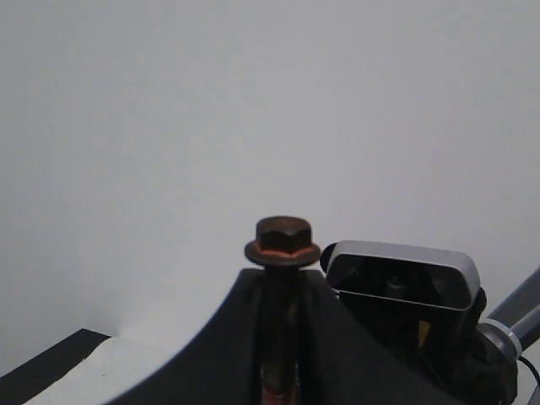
point (214, 81) / the rusty hex-flange bolt at (283, 240) distance - 57.6 cm
point (53, 126) / point (104, 31) distance - 20.3 cm
point (13, 275) / point (170, 40) distance - 59.0 cm
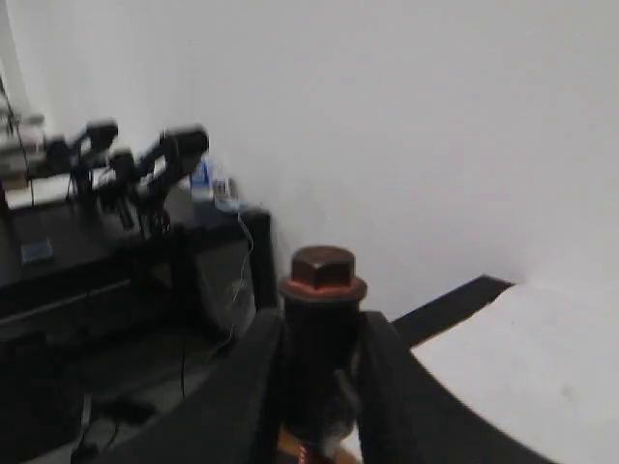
the black sleeve at (320, 334) / point (461, 65) distance - 71.4 cm
point (260, 333) / point (380, 75) distance - 84.2 cm
point (33, 37) / point (494, 443) distance - 321.5 cm
